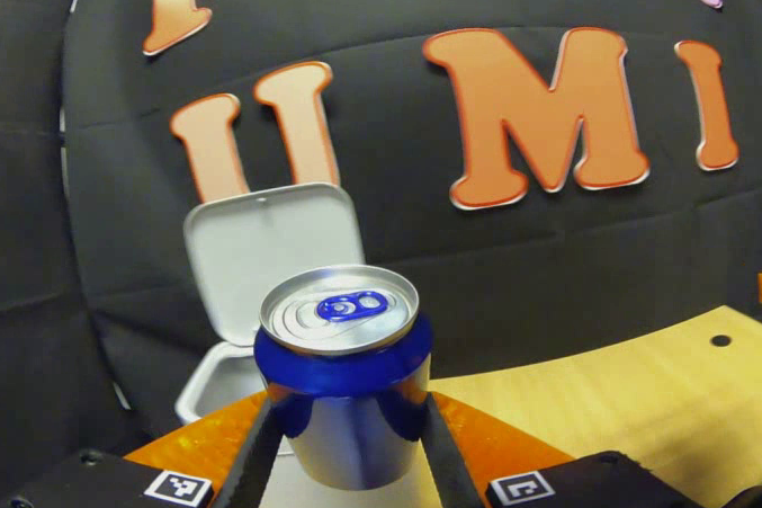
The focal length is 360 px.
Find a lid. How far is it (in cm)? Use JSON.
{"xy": [271, 233], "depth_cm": 43.8}
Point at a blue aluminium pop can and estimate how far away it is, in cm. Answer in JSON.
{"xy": [341, 342], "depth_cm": 9.5}
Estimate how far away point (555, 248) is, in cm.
55.7
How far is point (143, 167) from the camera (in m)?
0.685
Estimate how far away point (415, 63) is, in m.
0.538
